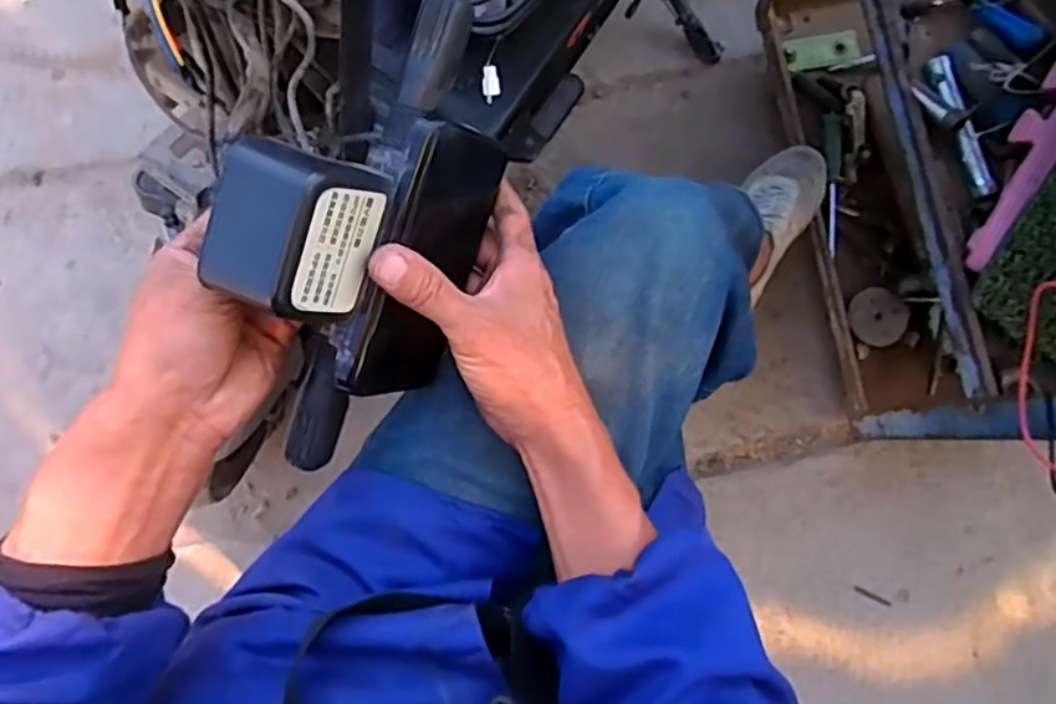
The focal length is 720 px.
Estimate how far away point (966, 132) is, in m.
0.667
